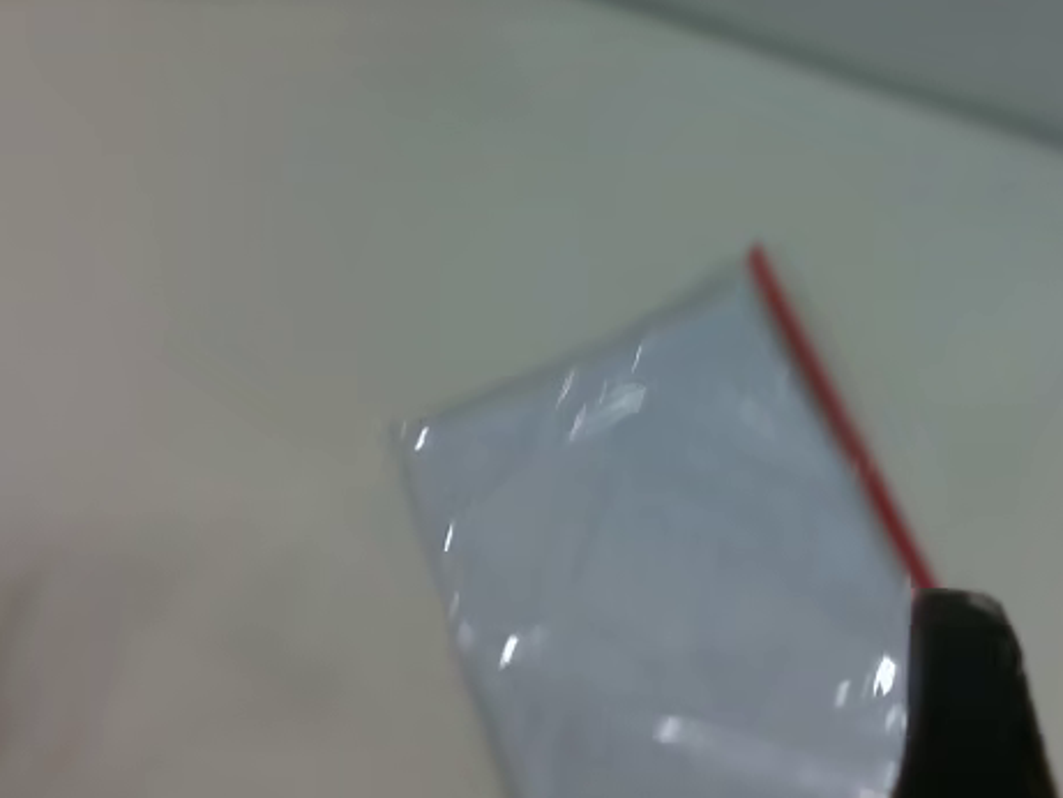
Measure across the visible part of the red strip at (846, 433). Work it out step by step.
Actual size ~ 21.1 cm
Endpoints: (750, 253), (928, 587)
Size in pixels = sqrt((928 - 750)**2 + (587 - 253)**2) = 378 px
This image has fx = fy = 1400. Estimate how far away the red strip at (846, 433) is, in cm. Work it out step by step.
Depth = focal length * actual size / size in pixels = 1400 * 21.1 / 378 = 78.1 cm
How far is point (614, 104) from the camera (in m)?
0.858
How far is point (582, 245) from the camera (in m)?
0.813
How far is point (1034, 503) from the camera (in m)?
0.703
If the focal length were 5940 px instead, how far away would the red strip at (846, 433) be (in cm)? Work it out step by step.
Depth = focal length * actual size / size in pixels = 5940 * 21.1 / 378 = 331.6 cm
